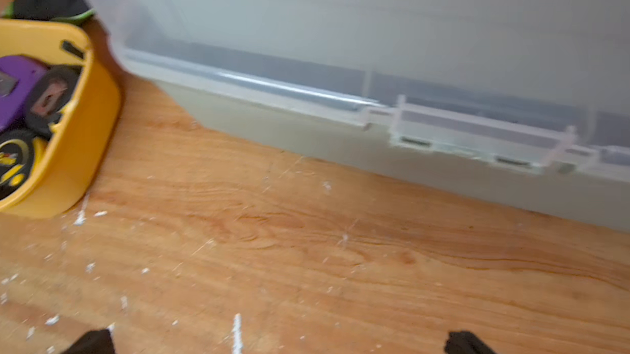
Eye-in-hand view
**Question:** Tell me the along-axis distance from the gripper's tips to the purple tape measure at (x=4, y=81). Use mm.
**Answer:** 275

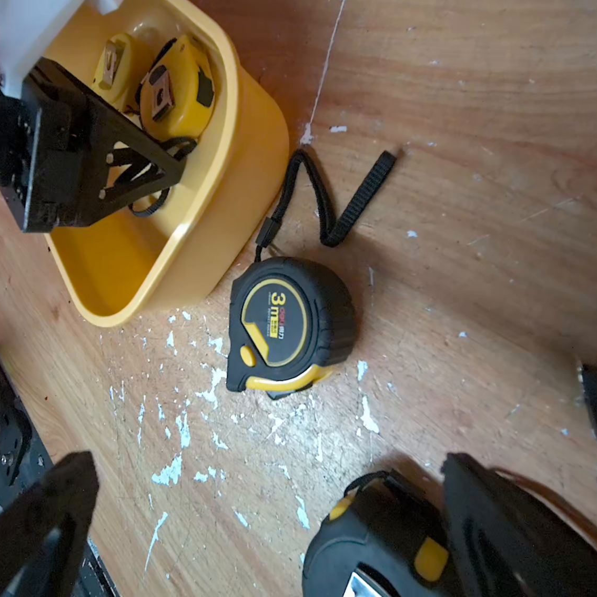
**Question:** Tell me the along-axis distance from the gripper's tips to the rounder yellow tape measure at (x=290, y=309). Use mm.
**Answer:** 76

